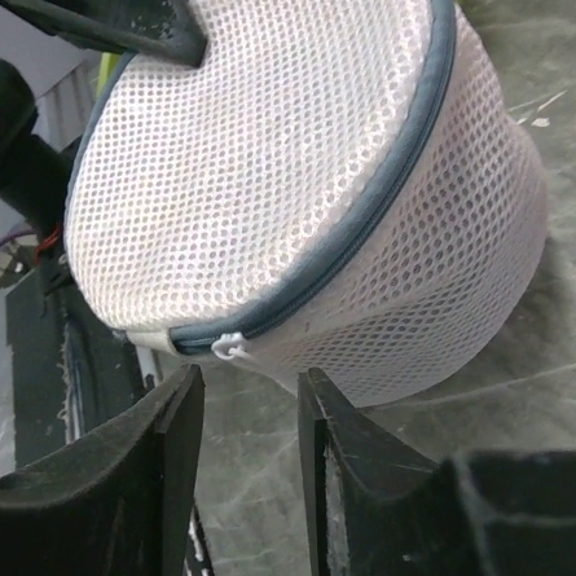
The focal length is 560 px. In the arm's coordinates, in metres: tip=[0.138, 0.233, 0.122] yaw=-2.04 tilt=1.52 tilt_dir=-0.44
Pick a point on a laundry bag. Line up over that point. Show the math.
Laundry bag: pixel (304, 232)
Where the gripper would land: (399, 501)
Error right in the picture ≈ 0.025 m (measured parallel to the ground, though from here the point appears left of the landing spot)
Error up in the picture ≈ 0.027 m
Picture right, in the arm's axes = (cos(yaw), sin(yaw)) = (cos(-2.04), sin(-2.04)) = (-0.452, -0.892)
Picture up, in the arm's axes = (-sin(yaw), cos(yaw)) = (0.892, -0.452)
Move = error right * picture right + error up * picture up = 0.025 * (-0.452, -0.892) + 0.027 * (0.892, -0.452) = (0.013, -0.035) m
New position = tip + move = (0.138, 0.233) + (0.013, -0.035) = (0.151, 0.198) m
Distance to move = sqrt(0.013^2 + (-0.035)^2) = 0.037 m
Lined up already (within 0.02 m)? 0.037 >= 0.02, so no
